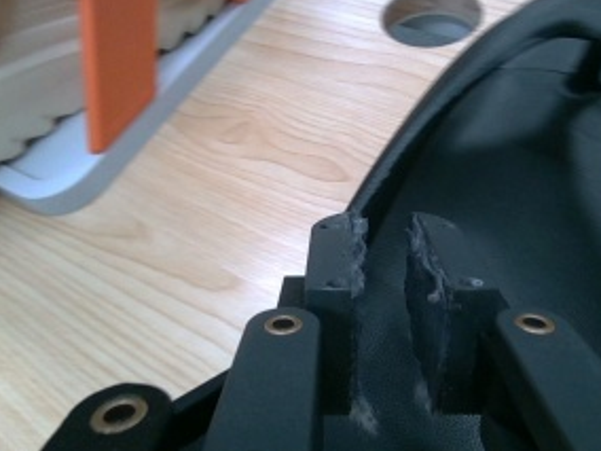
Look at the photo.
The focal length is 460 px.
How far back from the lens is the point at [246, 170]? [centimetres] Digits only.

19.5

the depth at the point at [504, 183]? [centimetres] Digits only.

13.6

So how far away from us is the point at [28, 225] in this picture? [centimetres] Digits only.

20.6

closest to cam between the point at [195, 197] and the point at [576, 225]?

point at [576, 225]

What's the z-distance of the point at [28, 392] from the camera? [centimetres] Digits only.

16.4

What's the distance from my viewpoint to the point at [278, 339]? [centimetres] Digits only.

6.8

Any idea how far the point at [278, 339] is from the point at [246, 170]? [centimetres] Digits only.

13.5

How far does the point at [28, 225] sit from the point at [28, 392]? [centimetres] Digits only.

7.5

